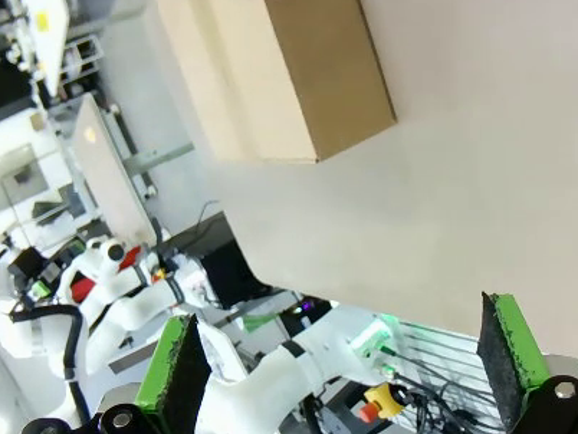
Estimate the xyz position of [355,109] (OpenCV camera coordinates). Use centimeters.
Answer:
(6.2, -10.1, 48.4)

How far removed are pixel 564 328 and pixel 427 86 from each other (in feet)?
0.862

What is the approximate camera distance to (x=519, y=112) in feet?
1.252

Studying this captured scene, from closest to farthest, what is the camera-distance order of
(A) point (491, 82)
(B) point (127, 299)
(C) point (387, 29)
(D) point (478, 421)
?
(A) point (491, 82), (C) point (387, 29), (D) point (478, 421), (B) point (127, 299)

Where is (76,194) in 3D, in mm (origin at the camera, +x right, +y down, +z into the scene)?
(-2125, -212, 4964)

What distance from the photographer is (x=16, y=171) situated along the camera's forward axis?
5.015 metres

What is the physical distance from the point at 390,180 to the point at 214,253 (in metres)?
1.478

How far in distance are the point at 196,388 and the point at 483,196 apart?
0.388 meters

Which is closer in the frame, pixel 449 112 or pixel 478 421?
pixel 449 112

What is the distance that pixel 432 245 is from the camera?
0.558 m

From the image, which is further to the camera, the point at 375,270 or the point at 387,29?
the point at 375,270

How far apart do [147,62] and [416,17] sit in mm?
3326

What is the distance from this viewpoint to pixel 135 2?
10.610ft

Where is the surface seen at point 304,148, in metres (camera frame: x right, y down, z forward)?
(0.014, -0.062, 0.478)

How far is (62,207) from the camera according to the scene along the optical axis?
489.7cm

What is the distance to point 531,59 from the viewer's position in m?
0.350

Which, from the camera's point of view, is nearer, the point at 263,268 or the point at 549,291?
the point at 549,291

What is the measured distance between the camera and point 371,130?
497 mm

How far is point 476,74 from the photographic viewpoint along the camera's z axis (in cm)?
40.1

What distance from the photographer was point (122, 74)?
402.4cm

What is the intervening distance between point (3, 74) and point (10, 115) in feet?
1.593

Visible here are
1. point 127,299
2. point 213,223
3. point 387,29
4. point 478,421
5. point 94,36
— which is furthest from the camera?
point 94,36

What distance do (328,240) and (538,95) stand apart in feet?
1.446
